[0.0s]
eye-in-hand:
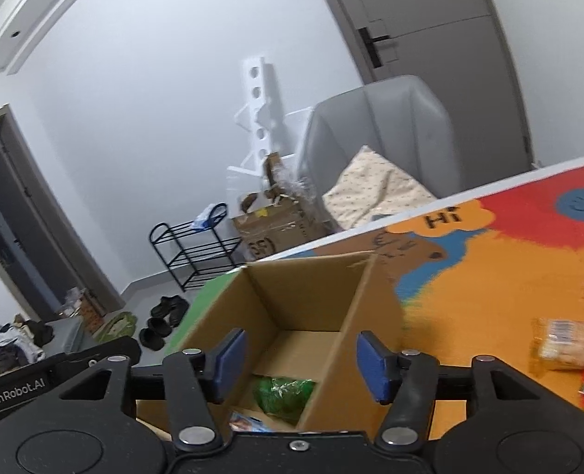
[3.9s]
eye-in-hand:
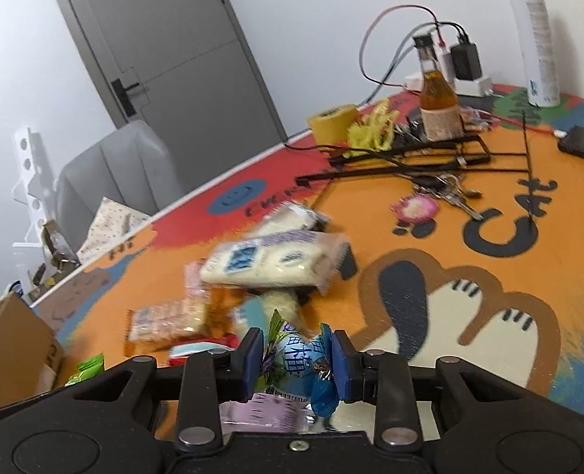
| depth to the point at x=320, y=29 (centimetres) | 109.5 |
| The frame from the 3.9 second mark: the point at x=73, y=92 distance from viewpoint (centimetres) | 153.6 |
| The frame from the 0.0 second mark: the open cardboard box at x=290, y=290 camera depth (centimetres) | 36.9 |
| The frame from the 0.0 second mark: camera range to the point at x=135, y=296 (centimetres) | 280.5 |
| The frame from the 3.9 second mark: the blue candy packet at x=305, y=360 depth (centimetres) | 12.5 |
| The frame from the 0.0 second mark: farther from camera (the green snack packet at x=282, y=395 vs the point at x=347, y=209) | point at x=347, y=209 |
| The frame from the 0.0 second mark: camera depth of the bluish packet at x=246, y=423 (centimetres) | 29.2 |
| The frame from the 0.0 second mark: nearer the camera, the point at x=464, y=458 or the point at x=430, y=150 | point at x=464, y=458 |
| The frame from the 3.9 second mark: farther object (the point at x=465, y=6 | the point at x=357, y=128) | point at x=465, y=6 |
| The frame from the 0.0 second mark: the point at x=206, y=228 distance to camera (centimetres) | 196.9 |
